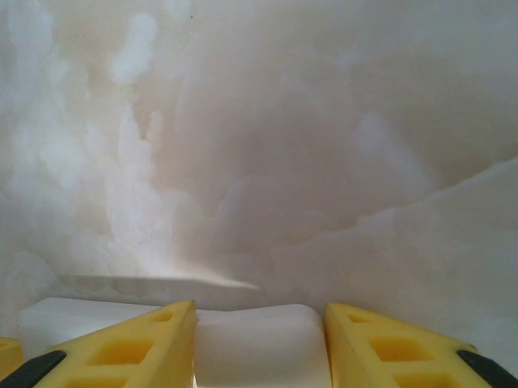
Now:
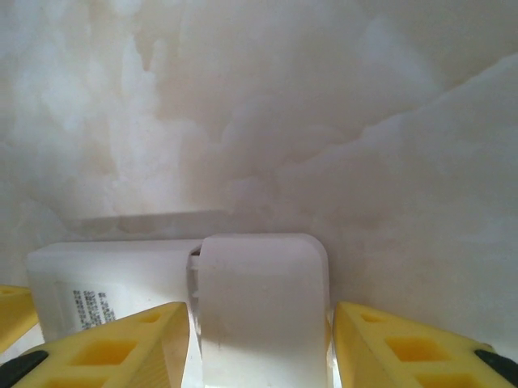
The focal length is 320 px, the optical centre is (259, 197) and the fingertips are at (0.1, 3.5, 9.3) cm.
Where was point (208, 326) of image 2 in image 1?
out of view
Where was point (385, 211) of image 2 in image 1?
[378, 299]
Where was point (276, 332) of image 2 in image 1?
out of view
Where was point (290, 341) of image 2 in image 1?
out of view
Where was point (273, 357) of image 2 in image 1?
out of view
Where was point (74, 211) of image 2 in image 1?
[69, 266]
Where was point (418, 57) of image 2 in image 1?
[413, 155]
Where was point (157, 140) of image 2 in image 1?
[152, 207]
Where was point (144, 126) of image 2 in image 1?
[139, 192]
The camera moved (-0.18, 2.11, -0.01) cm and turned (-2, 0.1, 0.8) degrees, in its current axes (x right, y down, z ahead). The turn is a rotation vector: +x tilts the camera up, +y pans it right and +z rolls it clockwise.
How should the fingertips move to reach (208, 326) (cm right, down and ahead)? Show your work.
Same point in image 1: out of view, so can't triangulate
Depth ≈ 9.4 cm
Right of the camera = (x - centre x) * depth / focal length = (208 - 259) * 9.4 / 320 = -1.5 cm
Down from the camera = (y - centre y) * depth / focal length = (326 - 197) * 9.4 / 320 = 3.8 cm
Offset = (right, down, depth) - fingertips = (-1.5, 3.8, 9.4) - (0.1, 3.5, 9.3) = (-1.6, 0.3, 0.1) cm
Between the fingers? yes
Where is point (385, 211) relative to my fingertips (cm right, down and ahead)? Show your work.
Same point in image 1: (378, 299)
Lens distortion: small
Without the rotation = (378, 299) rotated by (2, -0.1, -0.8) degrees = (377, 285)
Shift in y = 285 - 211 = 74 px
Pixels from centre = 285 - 197 = 88 px
Depth = (focal length * move down - pixels from centre * move ahead) / shift = (320 * 2.11 - 88 * (-0.01)) / 74 = (675.2 - (-0.88)) / 74 = 676.08 / 74 = 9.1 cm
Right of the camera = (x - centre x) * depth / focal length = (385 - 259) * 9.1 / 320 = 3.6 cm
Down from the camera = (y - centre y) * depth / focal length = (211 - 197) * 9.1 / 320 = 0.4 cm
Offset = (right, down, depth) - fingertips = (3.6, 0.4, 9.1) - (0.1, 3.5, 9.3) = (3.5, -3.1, -0.2) cm
Between the fingers? no
